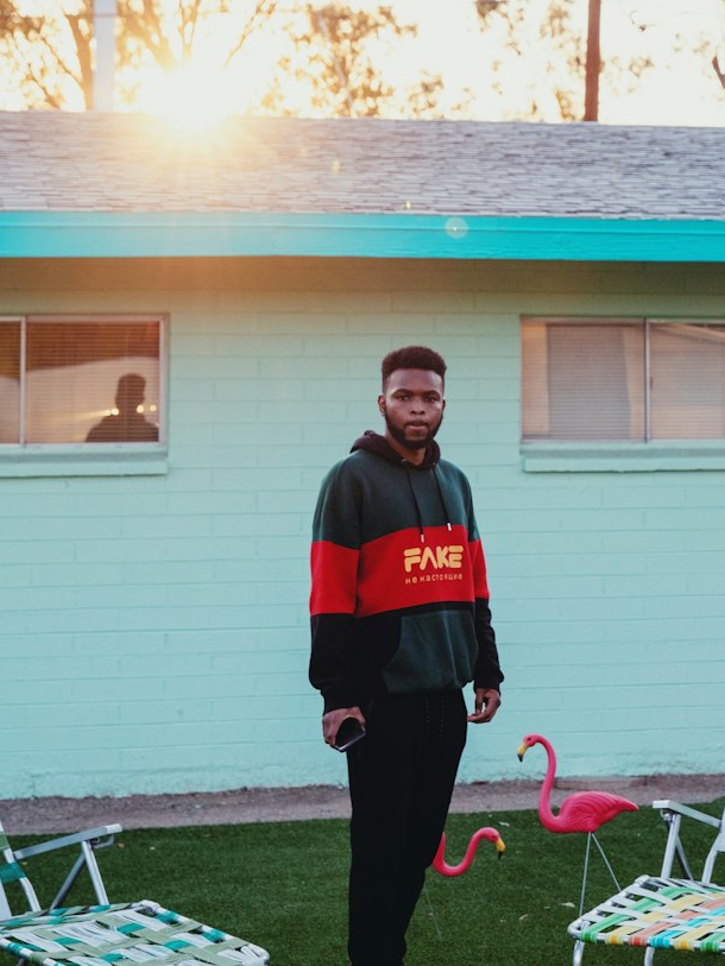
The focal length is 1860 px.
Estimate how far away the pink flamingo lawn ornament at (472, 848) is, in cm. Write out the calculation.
Edge pixels: (431, 866), (498, 830)
True size ≈ 22.3 cm
Apparent size = √((498 - 431)² + (866 - 830)²) = 76 px
Depth = focal length × true size / apparent size = 1860 × 22.3 / 76 = 545.8 cm
